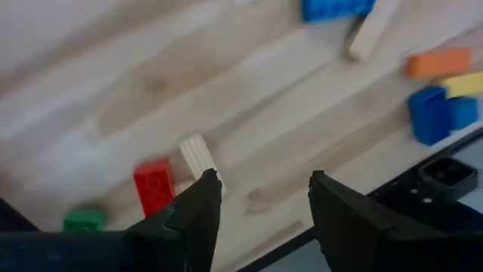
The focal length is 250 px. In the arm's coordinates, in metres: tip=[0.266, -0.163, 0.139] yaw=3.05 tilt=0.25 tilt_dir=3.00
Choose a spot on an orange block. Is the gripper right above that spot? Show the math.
Orange block: pixel (445, 61)
Spot straight below the gripper: (217, 106)
Error right in the picture ≈ 0.253 m
Error up in the picture ≈ 0.040 m
Picture right, in the arm's axes = (cos(yaw), sin(yaw)) = (cos(3.05), sin(3.05)) = (-0.996, 0.091)
Picture up, in the arm's axes = (-sin(yaw), cos(yaw)) = (-0.091, -0.996)
Move = error right · picture right + error up · picture up = 0.253 · (-0.996, 0.091) + 0.040 · (-0.091, -0.996) = (-0.256, -0.017) m
New position = tip + move = (0.266, -0.163) + (-0.256, -0.017) = (0.010, -0.180) m
Length of the move = √((-0.256)² + (-0.017)²) = 0.257 m
Lined up (within 0.02 m)? 0.257 ≥ 0.02, so no
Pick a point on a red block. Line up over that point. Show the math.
Red block: pixel (153, 174)
Spot straight below the gripper: (217, 106)
Error right in the picture ≈ -0.068 m
Error up in the picture ≈ -0.057 m
Picture right, in the arm's axes = (cos(yaw), sin(yaw)) = (cos(3.05), sin(3.05)) = (-0.996, 0.091)
Picture up, in the arm's axes = (-sin(yaw), cos(yaw)) = (-0.091, -0.996)
Move = error right · picture right + error up · picture up = -0.068 · (-0.996, 0.091) + (-0.057) · (-0.091, -0.996) = (0.073, 0.051) m
New position = tip + move = (0.266, -0.163) + (0.073, 0.051) = (0.339, -0.112) m
Length of the move = √(0.073² + 0.051²) = 0.089 m
Lined up before the move (within 0.02 m)? 0.089 ≥ 0.02, so no
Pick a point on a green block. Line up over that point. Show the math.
Green block: pixel (84, 219)
Spot straight below the gripper: (217, 106)
Error right in the picture ≈ -0.138 m
Error up in the picture ≈ -0.101 m
Picture right, in the arm's axes = (cos(yaw), sin(yaw)) = (cos(3.05), sin(3.05)) = (-0.996, 0.091)
Picture up, in the arm's axes = (-sin(yaw), cos(yaw)) = (-0.091, -0.996)
Move = error right · picture right + error up · picture up = -0.138 · (-0.996, 0.091) + (-0.101) · (-0.091, -0.996) = (0.147, 0.088) m
New position = tip + move = (0.266, -0.163) + (0.147, 0.088) = (0.413, -0.075) m
Length of the move = √(0.147² + 0.088²) = 0.171 m
Lined up before the move (within 0.02 m)? 0.171 ≥ 0.02, so no
